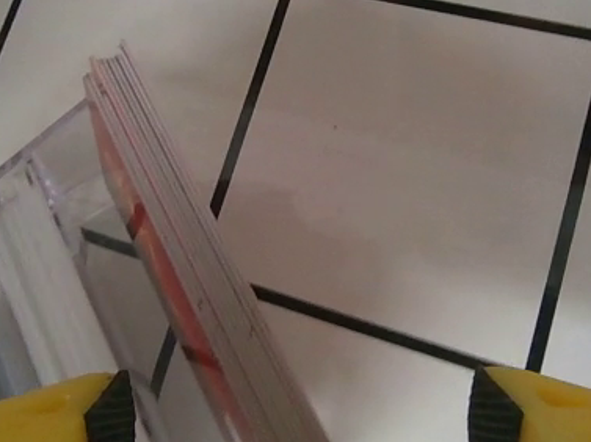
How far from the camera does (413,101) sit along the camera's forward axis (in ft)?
0.607

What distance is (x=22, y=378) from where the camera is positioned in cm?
14.1

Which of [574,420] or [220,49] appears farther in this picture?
[220,49]

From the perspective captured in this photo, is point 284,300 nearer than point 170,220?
No

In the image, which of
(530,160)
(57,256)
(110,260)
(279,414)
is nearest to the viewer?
(279,414)

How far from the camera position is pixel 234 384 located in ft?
0.343

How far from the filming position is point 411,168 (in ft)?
0.598

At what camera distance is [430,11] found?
0.617 feet

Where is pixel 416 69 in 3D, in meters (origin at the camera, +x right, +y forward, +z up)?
(0.037, 0.186, 0.046)

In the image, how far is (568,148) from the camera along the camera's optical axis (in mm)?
174

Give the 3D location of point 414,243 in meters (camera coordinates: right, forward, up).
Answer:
(0.034, 0.179, -0.006)

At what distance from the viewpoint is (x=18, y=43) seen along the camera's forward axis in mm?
217

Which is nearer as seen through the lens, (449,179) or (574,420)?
(574,420)

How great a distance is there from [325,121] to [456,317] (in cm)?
6.9

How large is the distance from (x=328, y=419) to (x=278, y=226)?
0.057 metres

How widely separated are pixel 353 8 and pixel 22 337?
134 mm

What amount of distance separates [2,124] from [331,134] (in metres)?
0.117

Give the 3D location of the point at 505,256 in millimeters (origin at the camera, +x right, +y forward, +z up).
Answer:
(58, 174, -10)

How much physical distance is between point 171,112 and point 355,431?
11.3 centimetres

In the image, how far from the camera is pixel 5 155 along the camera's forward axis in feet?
0.692

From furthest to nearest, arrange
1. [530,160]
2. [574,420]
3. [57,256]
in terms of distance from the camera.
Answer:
[530,160] > [57,256] > [574,420]

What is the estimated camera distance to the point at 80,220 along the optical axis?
200 mm

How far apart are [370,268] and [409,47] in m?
0.069
